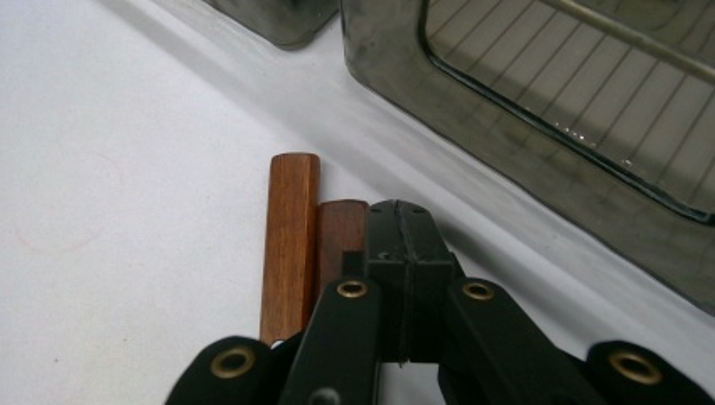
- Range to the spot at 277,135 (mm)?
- ~134 mm.
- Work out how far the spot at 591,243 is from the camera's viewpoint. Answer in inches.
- ~4.4 in.
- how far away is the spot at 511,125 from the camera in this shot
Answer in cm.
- ~9.9 cm.
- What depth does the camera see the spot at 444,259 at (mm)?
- ~73 mm.
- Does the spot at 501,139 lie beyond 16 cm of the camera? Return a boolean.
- False
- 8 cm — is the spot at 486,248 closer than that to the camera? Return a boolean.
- False
